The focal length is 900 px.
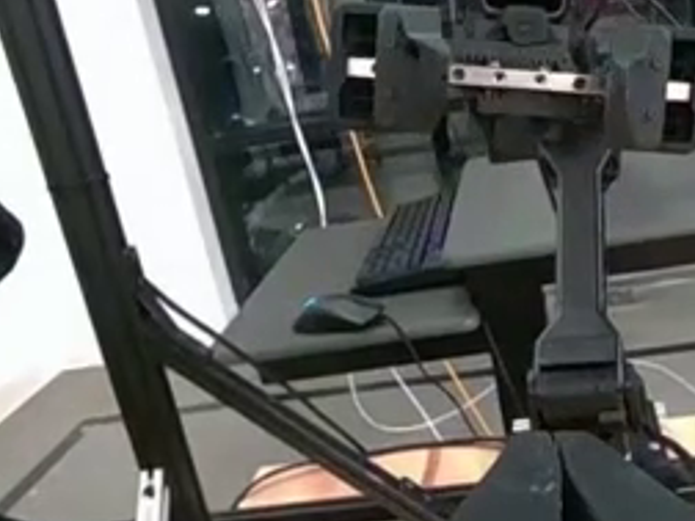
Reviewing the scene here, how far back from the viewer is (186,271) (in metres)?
3.800

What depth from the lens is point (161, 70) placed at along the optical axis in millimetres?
3776

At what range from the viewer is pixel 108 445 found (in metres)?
3.299

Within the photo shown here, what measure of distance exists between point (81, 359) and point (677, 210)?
3.290 meters

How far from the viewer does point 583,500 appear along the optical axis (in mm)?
83

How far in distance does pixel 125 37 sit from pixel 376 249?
255.9 centimetres

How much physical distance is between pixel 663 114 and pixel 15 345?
3.534 m

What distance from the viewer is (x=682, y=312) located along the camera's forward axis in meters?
3.229

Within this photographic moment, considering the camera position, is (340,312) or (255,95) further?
(255,95)

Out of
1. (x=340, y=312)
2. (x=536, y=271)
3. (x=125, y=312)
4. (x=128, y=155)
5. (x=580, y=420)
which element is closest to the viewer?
(x=580, y=420)

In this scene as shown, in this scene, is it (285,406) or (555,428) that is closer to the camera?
(555,428)

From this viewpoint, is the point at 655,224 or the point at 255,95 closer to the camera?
the point at 655,224

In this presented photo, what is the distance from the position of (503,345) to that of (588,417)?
1.398 feet

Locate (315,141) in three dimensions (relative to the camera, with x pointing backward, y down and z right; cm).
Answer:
(-382.8, -48.8, -11.6)

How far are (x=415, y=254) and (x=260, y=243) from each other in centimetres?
278.4

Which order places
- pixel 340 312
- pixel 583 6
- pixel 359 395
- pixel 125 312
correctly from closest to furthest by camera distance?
pixel 583 6 < pixel 125 312 < pixel 340 312 < pixel 359 395

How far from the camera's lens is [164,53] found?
3.819 metres

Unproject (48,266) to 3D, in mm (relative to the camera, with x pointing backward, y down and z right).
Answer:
(-3785, 30, -1171)

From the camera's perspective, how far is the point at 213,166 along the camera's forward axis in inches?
155.83

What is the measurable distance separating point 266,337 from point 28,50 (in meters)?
0.552

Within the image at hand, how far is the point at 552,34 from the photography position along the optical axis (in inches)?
17.80

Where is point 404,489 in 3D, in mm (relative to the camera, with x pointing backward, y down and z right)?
(-757, 196, 50)

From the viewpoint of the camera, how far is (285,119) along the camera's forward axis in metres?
3.915
